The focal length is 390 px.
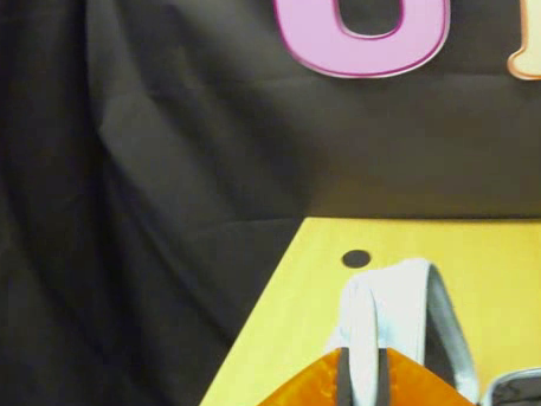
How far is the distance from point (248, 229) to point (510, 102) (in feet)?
1.988

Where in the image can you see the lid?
(453,337)

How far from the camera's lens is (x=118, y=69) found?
27.32 inches

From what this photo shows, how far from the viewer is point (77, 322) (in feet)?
2.147

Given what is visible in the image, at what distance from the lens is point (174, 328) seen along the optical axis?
0.898 m

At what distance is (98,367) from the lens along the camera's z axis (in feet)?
2.225

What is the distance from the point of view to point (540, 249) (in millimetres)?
534

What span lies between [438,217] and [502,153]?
20.0cm

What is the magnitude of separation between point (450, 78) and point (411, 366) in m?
0.542

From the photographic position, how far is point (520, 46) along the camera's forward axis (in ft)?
1.423

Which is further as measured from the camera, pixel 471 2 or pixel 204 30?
pixel 204 30

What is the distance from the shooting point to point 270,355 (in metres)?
0.499

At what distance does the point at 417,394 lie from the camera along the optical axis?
0.317 ft

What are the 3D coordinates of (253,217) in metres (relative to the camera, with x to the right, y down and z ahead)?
(-0.038, 0.035, 0.837)

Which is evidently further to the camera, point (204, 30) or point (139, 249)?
point (139, 249)

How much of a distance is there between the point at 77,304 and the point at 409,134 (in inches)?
28.58

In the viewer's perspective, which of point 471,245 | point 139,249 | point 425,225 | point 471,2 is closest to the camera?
point 471,2

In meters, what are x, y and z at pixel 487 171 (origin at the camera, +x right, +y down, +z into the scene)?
(0.378, -0.064, 0.585)
